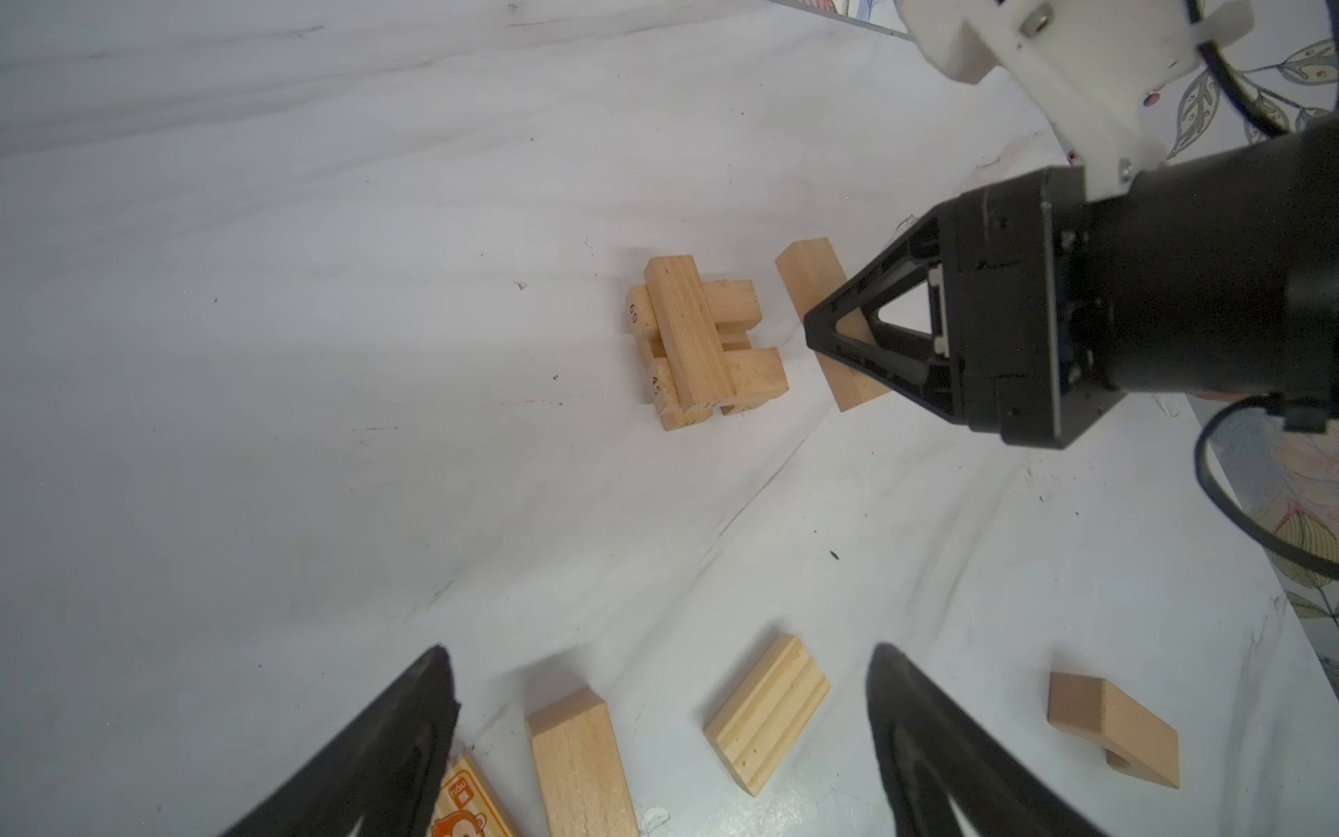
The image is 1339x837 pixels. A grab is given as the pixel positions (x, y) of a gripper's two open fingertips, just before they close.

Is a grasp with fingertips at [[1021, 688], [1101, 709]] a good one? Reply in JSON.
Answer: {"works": false, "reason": "finger_hits_object"}

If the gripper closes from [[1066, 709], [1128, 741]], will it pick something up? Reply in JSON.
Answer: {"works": false, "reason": "too_narrow"}

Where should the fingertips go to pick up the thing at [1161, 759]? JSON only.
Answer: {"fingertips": [[1077, 644], [1117, 813]]}

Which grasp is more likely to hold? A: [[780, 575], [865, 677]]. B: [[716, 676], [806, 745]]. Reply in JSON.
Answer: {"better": "B", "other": "misses"}

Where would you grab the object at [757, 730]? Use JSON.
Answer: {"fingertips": [[729, 660], [798, 756]]}

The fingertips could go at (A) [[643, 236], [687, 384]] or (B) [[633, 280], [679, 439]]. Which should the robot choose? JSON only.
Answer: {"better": "B", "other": "finger_hits_object"}

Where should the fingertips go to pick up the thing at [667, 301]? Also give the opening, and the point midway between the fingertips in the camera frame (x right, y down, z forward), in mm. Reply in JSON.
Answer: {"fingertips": [[599, 371], [723, 331]], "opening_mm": 80, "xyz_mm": [1, -29, 260]}

